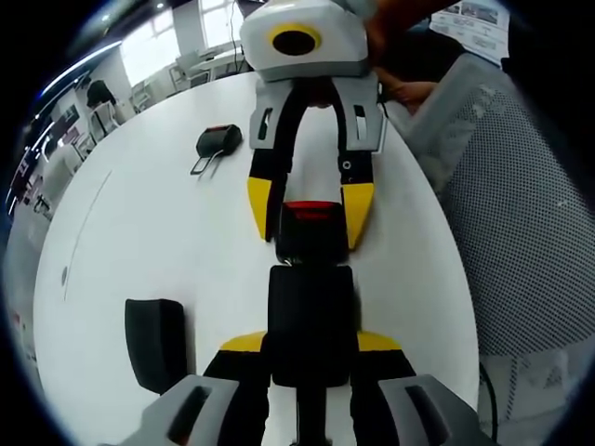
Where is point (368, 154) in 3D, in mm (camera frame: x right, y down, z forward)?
(41, -54, 117)

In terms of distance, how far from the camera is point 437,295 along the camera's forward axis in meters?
0.130

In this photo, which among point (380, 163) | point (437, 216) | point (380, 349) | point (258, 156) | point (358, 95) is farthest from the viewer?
point (380, 163)

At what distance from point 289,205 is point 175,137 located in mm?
306

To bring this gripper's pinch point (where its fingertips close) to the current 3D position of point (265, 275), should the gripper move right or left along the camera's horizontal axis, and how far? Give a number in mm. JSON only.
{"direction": "left", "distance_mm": 34}

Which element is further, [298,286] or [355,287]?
[355,287]

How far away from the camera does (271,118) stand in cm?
12.7

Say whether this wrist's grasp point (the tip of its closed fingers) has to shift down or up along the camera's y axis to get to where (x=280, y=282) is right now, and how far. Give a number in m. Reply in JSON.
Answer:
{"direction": "up", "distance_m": 0.033}

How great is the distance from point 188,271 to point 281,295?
0.314 ft

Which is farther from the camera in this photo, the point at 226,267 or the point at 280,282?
the point at 226,267

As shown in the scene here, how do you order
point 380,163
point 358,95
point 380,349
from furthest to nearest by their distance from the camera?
point 380,163, point 358,95, point 380,349

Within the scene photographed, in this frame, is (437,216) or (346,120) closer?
(346,120)

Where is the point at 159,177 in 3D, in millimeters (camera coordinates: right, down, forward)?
(-206, -84, 212)

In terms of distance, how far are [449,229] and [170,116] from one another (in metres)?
0.592

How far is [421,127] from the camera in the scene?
0.205m

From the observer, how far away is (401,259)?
0.146m

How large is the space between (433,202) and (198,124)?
15.38 inches

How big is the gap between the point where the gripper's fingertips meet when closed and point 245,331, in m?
0.047

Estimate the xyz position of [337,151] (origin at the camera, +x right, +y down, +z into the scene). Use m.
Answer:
(0.037, -0.100, 0.212)

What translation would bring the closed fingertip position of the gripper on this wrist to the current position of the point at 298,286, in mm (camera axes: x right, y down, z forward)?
(-7, -31, -7)

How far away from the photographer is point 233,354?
76mm

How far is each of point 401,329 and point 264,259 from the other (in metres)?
0.117

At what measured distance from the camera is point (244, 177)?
0.196 meters

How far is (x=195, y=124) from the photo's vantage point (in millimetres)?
280

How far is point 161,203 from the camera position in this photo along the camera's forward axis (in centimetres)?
18.7

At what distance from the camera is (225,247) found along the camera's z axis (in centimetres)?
15.7
